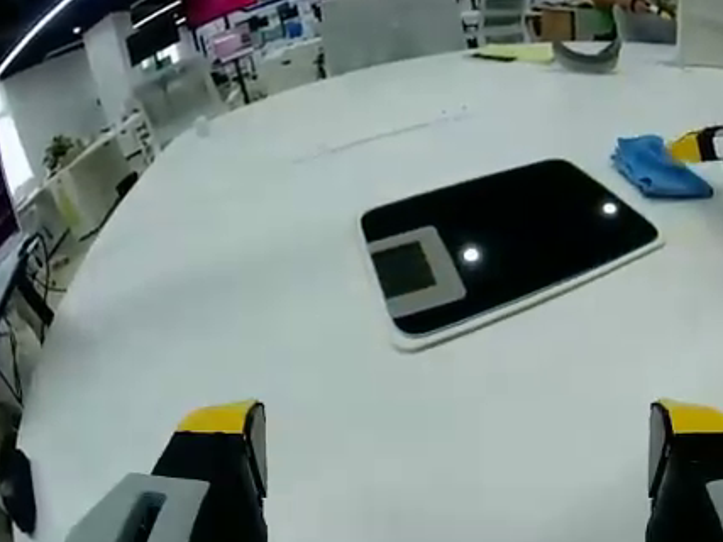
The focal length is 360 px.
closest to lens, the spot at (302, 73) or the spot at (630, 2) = the spot at (630, 2)
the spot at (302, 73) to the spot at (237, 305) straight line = 268 centimetres
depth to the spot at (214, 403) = 24 centimetres
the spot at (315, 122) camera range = 65 centimetres
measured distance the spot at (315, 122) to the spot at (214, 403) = 56 centimetres
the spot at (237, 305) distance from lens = 31 centimetres
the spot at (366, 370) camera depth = 23 centimetres
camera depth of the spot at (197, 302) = 33 centimetres
